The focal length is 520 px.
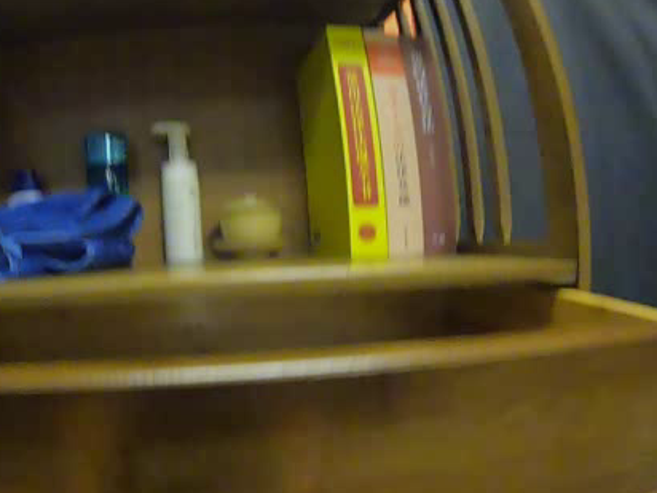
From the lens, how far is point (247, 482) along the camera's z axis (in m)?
0.144

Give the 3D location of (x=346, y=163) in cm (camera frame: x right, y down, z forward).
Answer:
(2.3, -10.5, 57.3)

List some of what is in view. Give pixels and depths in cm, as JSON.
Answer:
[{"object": "blue cloth", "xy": [29, 235], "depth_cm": 41.3}, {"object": "pump bottle", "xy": [177, 198], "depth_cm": 69.1}, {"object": "small jar", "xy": [251, 225], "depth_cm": 66.2}, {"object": "cabinet", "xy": [180, 55], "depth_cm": 75.0}, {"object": "dark can", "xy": [106, 160], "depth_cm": 65.3}]

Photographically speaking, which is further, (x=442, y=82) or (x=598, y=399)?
(x=442, y=82)

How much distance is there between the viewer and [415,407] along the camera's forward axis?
15.8cm

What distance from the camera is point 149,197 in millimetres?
733

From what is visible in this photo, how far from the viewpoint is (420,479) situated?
0.524ft

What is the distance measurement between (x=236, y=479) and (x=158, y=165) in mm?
672

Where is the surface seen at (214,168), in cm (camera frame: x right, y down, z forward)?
(-16.3, -13.6, 75.8)

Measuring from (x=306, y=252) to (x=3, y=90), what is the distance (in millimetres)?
561

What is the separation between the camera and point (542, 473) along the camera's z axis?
174mm

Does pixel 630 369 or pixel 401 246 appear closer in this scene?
pixel 630 369

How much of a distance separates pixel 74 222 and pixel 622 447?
0.475m

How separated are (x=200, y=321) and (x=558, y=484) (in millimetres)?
273

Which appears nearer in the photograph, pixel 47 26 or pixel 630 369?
pixel 630 369

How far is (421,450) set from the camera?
0.159m

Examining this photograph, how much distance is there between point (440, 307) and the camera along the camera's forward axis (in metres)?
0.423

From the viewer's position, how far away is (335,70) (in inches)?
22.73
